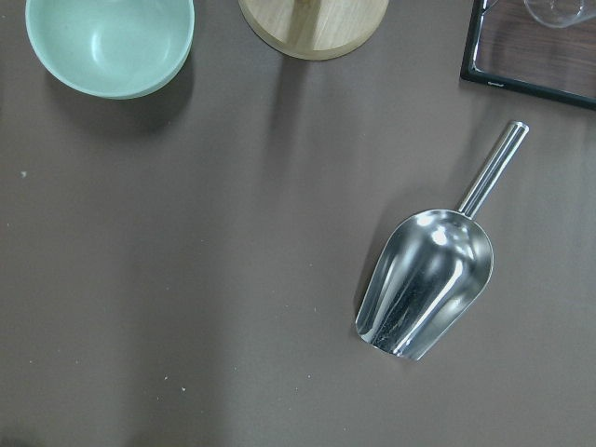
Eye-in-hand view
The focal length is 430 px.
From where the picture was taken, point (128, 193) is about 40.4 cm away.
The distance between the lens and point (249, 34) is 41.7 cm.
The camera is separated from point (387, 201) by 42.2 cm.
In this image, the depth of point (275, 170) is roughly 41.5 cm.
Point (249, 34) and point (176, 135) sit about 12.0 cm from each other.
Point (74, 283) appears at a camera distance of 39.9 cm.
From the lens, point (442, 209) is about 42.6 cm away.
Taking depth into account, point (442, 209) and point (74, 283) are 35.9 cm apart.
